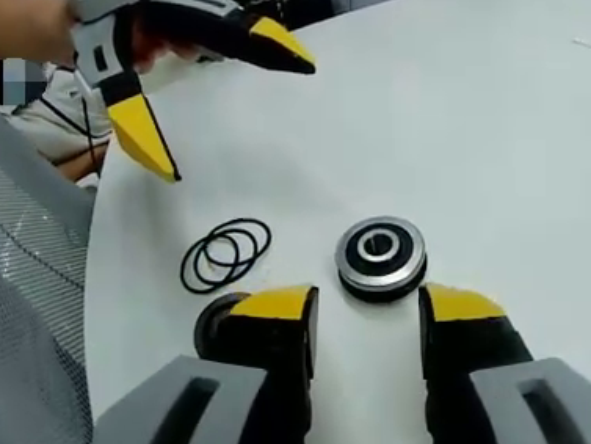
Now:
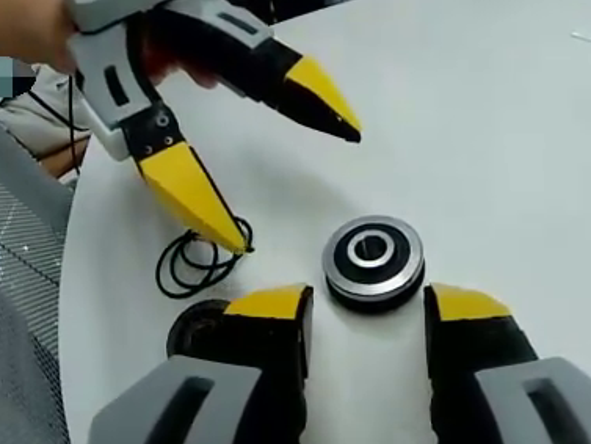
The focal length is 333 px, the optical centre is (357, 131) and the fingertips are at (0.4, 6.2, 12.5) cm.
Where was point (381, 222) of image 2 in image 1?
[388, 221]
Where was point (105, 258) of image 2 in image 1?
[130, 255]
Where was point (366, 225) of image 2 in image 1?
[374, 224]
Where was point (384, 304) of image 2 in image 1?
[391, 294]
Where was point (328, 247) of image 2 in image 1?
[340, 243]
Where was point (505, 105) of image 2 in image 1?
[505, 112]
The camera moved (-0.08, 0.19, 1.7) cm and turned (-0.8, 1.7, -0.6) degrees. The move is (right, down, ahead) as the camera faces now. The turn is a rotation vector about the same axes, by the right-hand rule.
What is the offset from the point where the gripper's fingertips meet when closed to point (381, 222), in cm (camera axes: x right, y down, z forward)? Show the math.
Same point in image 1: (388, 221)
Lens distortion: small
Corrected for the turn = (388, 221) rotated by (0.8, -1.7, 0.6) degrees = (377, 216)
Disparity in y = 216 − 222 = -6 px, too small to triangulate
Estimated depth ≈ 14.2 cm
Right of the camera = (x − centre x) × depth ÷ focal length = (381 − 357) × 14.2 ÷ 333 = 1.0 cm
Down from the camera = (y − centre y) × depth ÷ focal length = (222 − 131) × 14.2 ÷ 333 = 3.9 cm
Offset = (right, down, depth) − fingertips = (1.0, 3.9, 14.2) − (0.4, 6.2, 12.5) = (0.6, -2.3, 1.7) cm
Would the fingertips close on that exact spot? no
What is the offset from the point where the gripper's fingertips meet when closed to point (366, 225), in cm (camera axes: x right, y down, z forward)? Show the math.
Same point in image 1: (374, 224)
Lens distortion: small
Corrected for the turn = (374, 224) rotated by (0.8, -1.7, 0.6) degrees = (363, 219)
Disparity in y = 219 − 225 = -6 px, too small to triangulate
Estimated depth ≈ 14.3 cm
Right of the camera = (x − centre x) × depth ÷ focal length = (366 − 357) × 14.3 ÷ 333 = 0.4 cm
Down from the camera = (y − centre y) × depth ÷ focal length = (225 − 131) × 14.3 ÷ 333 = 4.0 cm
Offset = (right, down, depth) − fingertips = (0.4, 4.0, 14.3) − (0.4, 6.2, 12.5) = (0.0, -2.2, 1.8) cm
Would the fingertips close on that exact spot? no
